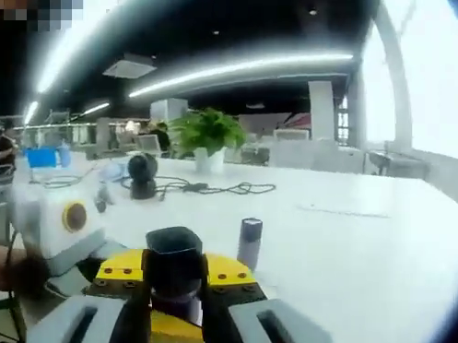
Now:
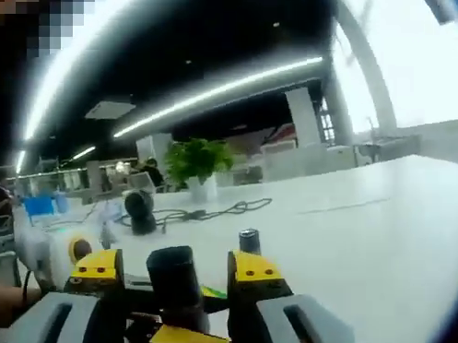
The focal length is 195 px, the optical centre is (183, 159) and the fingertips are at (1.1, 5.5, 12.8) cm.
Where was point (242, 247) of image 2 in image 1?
[243, 235]
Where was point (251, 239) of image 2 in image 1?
[253, 228]
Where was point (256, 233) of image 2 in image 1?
[260, 224]
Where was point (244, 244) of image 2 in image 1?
[246, 233]
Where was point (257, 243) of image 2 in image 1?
[259, 234]
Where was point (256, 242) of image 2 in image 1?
[258, 233]
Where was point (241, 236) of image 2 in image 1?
[245, 224]
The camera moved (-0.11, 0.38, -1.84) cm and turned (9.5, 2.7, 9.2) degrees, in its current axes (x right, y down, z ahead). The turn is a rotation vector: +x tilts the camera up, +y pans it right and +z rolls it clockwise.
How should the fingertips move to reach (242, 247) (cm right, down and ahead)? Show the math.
Same point in image 1: (243, 235)
Lens distortion: too large to triangulate
Depth by eye: about 23.4 cm
Right of the camera: about 8.0 cm
Down from the camera: about 11.8 cm
Offset = (right, down, depth) - fingertips = (8.0, 11.8, 23.4) - (1.1, 5.5, 12.8) = (6.9, 6.3, 10.6) cm
Is that point where the fingertips would close? no
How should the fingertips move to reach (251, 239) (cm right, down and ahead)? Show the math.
Same point in image 1: (253, 228)
Lens distortion: too large to triangulate
Depth by eye: about 23.0 cm
Right of the camera: about 8.9 cm
Down from the camera: about 10.5 cm
Offset = (right, down, depth) - fingertips = (8.9, 10.5, 23.0) - (1.1, 5.5, 12.8) = (7.8, 5.0, 10.2) cm
Is that point where the fingertips would close? no
